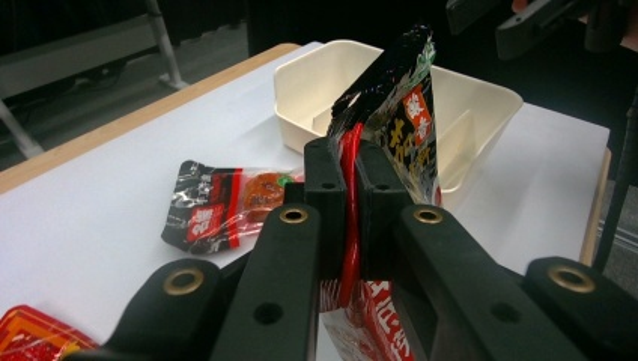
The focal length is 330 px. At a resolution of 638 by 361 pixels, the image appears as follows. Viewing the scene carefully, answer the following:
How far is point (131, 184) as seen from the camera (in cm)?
36.2

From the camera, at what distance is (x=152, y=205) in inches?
13.33

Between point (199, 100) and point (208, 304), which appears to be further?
point (199, 100)

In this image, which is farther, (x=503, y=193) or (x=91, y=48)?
(x=91, y=48)

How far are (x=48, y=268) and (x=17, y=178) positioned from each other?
178 mm

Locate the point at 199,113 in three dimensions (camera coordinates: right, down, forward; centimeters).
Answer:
(-17.2, -9.7, 46.8)

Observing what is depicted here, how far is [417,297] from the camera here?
0.073m

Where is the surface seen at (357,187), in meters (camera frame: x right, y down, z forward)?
(0.011, 0.002, 0.094)

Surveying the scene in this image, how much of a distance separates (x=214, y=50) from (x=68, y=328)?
2313 millimetres

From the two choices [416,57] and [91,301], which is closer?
[416,57]

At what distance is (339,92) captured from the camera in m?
0.463

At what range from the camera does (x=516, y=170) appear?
0.380 meters

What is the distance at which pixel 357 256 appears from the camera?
0.296ft

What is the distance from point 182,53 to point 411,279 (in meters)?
2.504

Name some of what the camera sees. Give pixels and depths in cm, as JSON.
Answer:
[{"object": "packet", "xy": [399, 106], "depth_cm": 14.3}]

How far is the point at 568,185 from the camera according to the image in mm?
361

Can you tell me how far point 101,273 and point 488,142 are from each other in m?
0.345

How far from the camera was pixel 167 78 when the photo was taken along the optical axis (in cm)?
184.5
